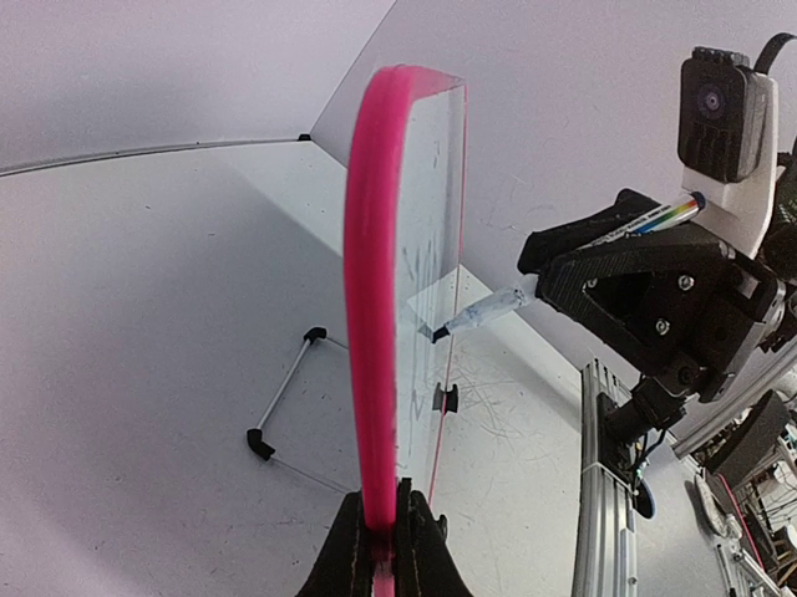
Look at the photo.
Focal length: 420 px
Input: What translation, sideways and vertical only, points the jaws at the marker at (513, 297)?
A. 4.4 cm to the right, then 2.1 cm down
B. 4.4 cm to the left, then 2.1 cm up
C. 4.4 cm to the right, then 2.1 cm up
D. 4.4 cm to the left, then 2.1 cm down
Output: C
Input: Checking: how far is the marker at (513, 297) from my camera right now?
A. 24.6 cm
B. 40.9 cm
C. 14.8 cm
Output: C
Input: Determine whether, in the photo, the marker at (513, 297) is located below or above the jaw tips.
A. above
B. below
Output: A
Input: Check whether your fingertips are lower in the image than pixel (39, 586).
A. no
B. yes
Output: A
